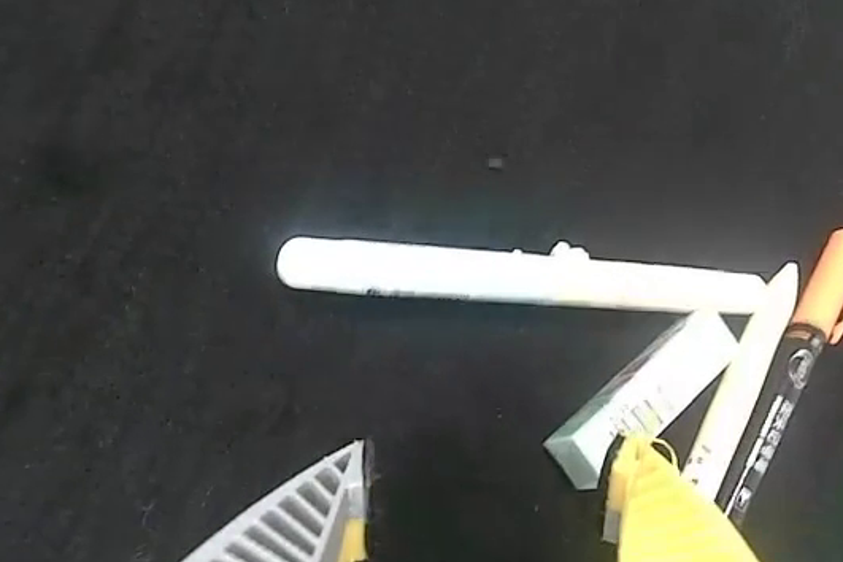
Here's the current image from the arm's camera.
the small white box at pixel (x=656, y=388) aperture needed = 1.7 centimetres.
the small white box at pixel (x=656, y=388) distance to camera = 18.4 centimetres.
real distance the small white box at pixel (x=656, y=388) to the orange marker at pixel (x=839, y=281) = 7.4 centimetres.
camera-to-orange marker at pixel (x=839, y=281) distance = 21.3 centimetres.
